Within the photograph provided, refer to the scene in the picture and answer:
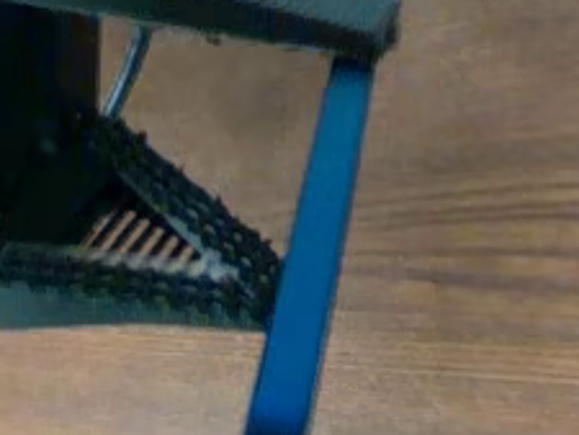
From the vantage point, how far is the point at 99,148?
0.710ft

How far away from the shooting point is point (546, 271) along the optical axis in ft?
0.83

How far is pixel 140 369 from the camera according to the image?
0.34 metres

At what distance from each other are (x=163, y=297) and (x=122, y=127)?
0.06 metres

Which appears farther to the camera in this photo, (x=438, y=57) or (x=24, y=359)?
(x=24, y=359)

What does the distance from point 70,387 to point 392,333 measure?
0.15 m

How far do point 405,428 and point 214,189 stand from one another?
0.12m

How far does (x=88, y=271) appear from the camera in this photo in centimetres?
19.3

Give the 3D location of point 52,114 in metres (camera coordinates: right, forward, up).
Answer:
(-0.059, 0.208, 0.026)

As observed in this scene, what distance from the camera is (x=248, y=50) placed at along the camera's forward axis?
0.34 metres

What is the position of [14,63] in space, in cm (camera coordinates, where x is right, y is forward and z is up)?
(-6.1, 18.2, 3.4)

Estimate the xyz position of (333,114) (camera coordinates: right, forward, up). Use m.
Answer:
(0.007, 0.132, 0.016)

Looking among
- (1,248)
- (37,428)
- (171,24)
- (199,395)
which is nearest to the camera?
(171,24)

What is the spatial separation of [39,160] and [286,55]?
0.471 feet

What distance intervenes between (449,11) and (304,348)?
21.5 centimetres

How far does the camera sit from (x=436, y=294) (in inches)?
10.68

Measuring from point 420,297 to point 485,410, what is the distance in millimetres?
41

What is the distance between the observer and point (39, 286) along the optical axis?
0.19m

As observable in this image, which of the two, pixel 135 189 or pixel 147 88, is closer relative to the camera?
pixel 135 189

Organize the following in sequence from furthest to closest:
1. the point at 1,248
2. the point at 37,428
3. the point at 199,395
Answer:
the point at 37,428, the point at 199,395, the point at 1,248

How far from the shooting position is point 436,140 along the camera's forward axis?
0.28 m

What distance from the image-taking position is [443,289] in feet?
0.89

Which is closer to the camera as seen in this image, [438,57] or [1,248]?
[1,248]
